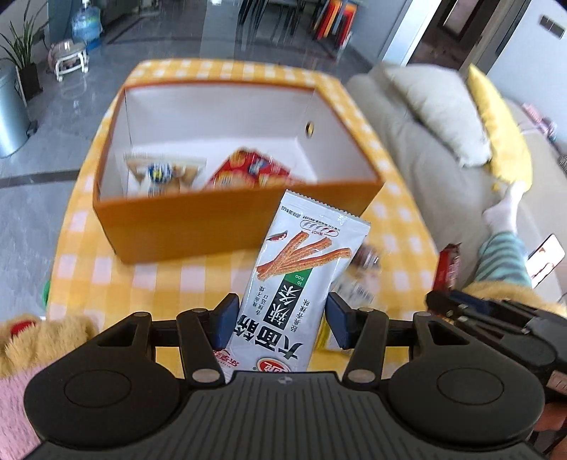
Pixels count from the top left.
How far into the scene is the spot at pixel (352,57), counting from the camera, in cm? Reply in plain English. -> From where the picture was taken, the spot at pixel (352,57) is about 225.1 centimeters away.
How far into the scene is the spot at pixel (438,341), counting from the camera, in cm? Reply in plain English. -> From where the picture was taken, the spot at pixel (438,341) is about 8.0 centimeters away.
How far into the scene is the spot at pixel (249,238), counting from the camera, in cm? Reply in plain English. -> From where the picture was taken, the spot at pixel (249,238) is about 29.2 centimeters away.
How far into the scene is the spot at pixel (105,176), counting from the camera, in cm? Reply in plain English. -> From where the picture was taken, the spot at pixel (105,176) is about 20.4 centimeters away.
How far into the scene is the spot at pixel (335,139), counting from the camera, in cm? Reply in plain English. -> From where the picture was taken, the spot at pixel (335,139) is about 35.7 centimeters away.
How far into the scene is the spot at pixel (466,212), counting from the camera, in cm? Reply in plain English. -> From where the picture was taken, the spot at pixel (466,212) is about 54.0 centimeters away.
